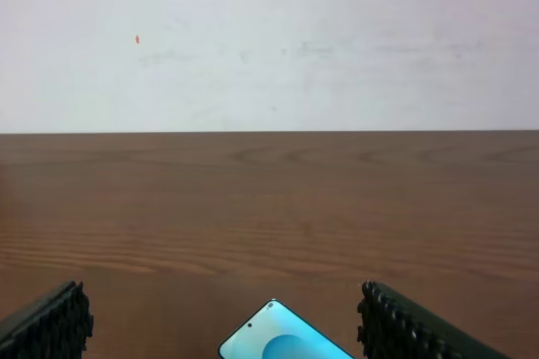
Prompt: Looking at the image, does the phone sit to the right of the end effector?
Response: yes

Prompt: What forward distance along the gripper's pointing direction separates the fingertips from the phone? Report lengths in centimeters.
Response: About 10.3 centimeters.

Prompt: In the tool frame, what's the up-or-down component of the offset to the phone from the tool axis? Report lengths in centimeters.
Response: Nudge it 14.6 centimeters down.

